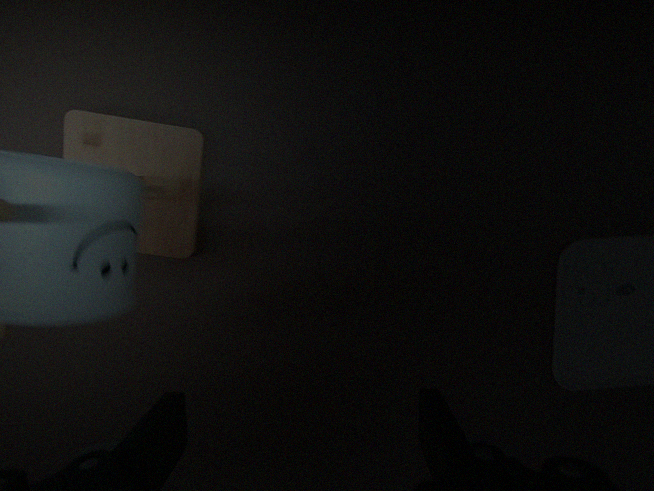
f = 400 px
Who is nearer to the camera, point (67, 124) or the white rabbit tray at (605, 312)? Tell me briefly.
Point (67, 124), I think.
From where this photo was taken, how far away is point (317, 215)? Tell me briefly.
The depth is 19.9 inches.
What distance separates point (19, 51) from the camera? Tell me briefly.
17.9 inches from the camera.
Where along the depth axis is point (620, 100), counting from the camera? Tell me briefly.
Approximately 19.5 inches.
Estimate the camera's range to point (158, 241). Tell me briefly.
Point (158, 241) sits about 19.5 inches away.
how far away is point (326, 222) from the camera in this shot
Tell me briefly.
Close to 20.0 inches.
